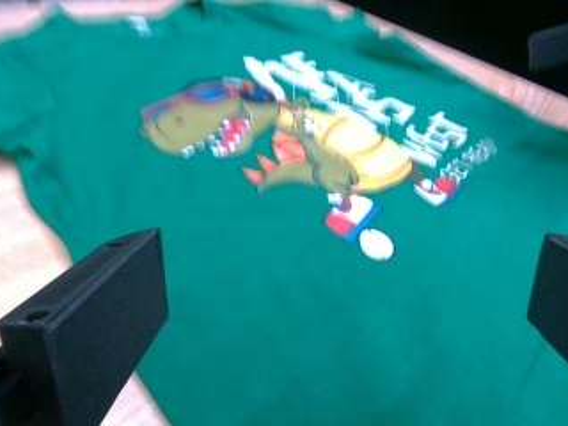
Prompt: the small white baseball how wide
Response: Approximately 16 mm

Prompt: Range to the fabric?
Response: Approximately 218 mm

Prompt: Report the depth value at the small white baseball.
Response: Approximately 191 mm

